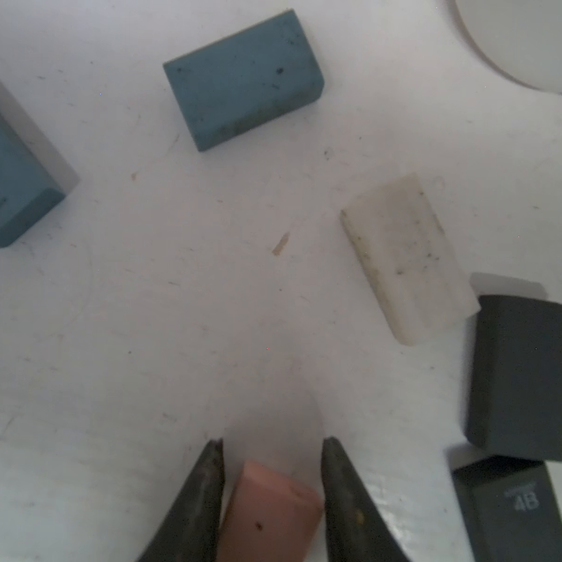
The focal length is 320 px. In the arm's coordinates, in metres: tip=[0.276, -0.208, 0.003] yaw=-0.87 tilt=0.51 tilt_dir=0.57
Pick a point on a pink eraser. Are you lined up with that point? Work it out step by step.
Pink eraser: at (274, 513)
Where the gripper would land: (270, 449)
Gap right in the picture ≈ 0.000 m
Gap up in the picture ≈ -0.011 m
Picture right, in the arm's axes = (cos(yaw), sin(yaw)) = (cos(-0.87), sin(-0.87)) = (0.645, -0.764)
Picture up, in the arm's axes = (-sin(yaw), cos(yaw)) = (0.764, 0.645)
Move = gap right * picture right + gap up * picture up = 0.000 * (0.645, -0.764) + (-0.011) * (0.764, 0.645) = (-0.008, -0.007) m
Target = tip + move = (0.276, -0.208) + (-0.008, -0.007) = (0.268, -0.215) m
Distance to move = sqrt((-0.008)^2 + (-0.007)^2) = 0.011 m
Lined up (within 0.02 m)? 0.011 < 0.02, so yes
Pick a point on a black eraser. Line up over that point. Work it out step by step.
Black eraser: at (523, 329)
Where the gripper would land: (270, 449)
Gap right in the picture ≈ 0.074 m
Gap up in the picture ≈ 0.035 m
Picture right, in the arm's axes = (cos(yaw), sin(yaw)) = (cos(-0.87), sin(-0.87)) = (0.645, -0.764)
Picture up, in the arm's axes = (-sin(yaw), cos(yaw)) = (0.764, 0.645)
Move = gap right * picture right + gap up * picture up = 0.074 * (0.645, -0.764) + 0.035 * (0.764, 0.645) = (0.074, -0.034) m
Target = tip + move = (0.276, -0.208) + (0.074, -0.034) = (0.350, -0.242) m
Distance to move = sqrt(0.074^2 + (-0.034)^2) = 0.081 m
Lined up before moving (within 0.02 m)? 0.081 >= 0.02, so no
